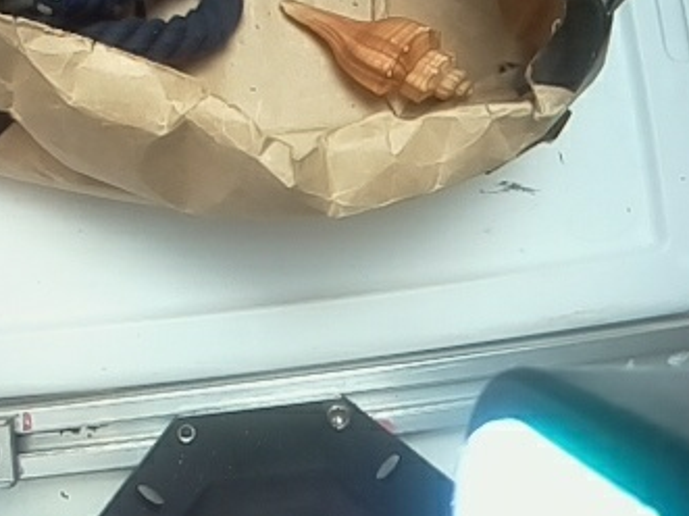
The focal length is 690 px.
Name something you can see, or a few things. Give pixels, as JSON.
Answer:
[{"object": "rope", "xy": [148, 9]}, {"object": "shell", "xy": [379, 50]}]

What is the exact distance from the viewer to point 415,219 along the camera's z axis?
0.371 m

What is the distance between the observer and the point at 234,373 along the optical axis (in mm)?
354

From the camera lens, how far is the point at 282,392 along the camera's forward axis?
359 millimetres

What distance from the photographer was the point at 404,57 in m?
0.313

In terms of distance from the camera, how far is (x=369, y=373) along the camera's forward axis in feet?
1.209

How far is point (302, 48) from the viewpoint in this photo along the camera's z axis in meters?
0.327
